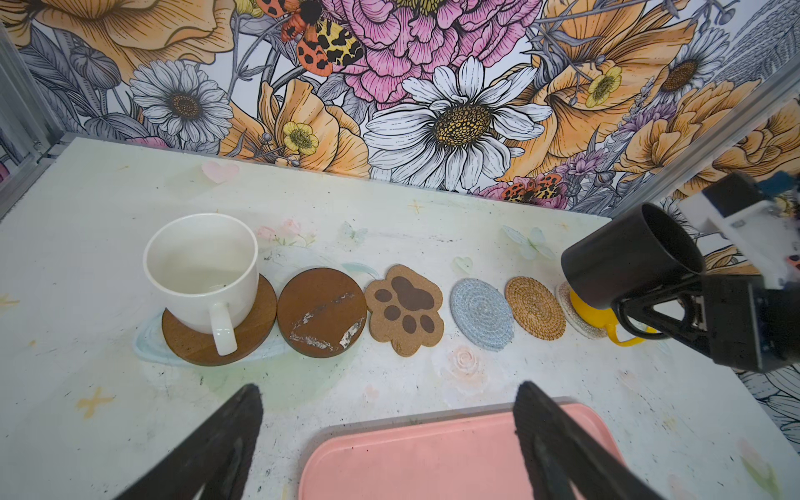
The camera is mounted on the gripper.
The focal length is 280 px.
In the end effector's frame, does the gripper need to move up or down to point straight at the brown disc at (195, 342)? down
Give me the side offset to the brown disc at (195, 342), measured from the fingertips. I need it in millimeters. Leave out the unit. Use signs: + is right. -193
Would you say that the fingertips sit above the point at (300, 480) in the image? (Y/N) Y.
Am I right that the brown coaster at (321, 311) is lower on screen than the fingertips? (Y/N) N.
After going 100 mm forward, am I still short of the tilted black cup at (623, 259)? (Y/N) Y.
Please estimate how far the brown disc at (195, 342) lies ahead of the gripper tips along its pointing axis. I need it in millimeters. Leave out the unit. 151
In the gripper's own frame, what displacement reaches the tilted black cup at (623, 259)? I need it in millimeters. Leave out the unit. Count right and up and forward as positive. [244, -58, 186]
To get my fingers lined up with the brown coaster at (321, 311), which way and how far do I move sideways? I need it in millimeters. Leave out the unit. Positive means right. -80
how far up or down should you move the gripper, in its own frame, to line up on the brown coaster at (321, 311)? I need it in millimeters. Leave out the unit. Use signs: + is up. -137
